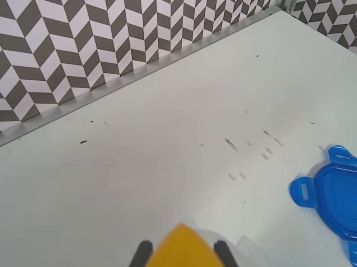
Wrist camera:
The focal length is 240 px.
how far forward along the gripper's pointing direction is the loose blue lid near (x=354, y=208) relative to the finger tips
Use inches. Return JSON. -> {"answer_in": 5}
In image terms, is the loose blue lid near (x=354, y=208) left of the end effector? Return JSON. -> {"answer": false}
